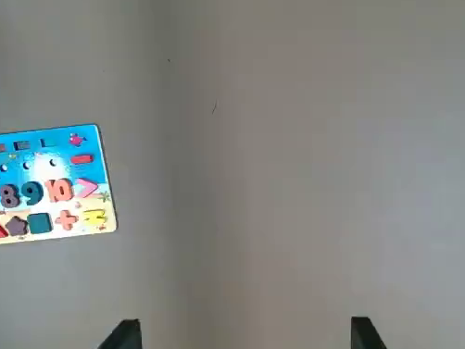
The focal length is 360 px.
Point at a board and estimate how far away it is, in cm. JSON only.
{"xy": [40, 182], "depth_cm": 58.4}
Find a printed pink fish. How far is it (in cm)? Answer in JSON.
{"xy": [77, 141], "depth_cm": 57.2}
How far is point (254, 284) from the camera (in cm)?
62.1
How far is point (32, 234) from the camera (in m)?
0.601
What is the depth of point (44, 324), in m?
0.637
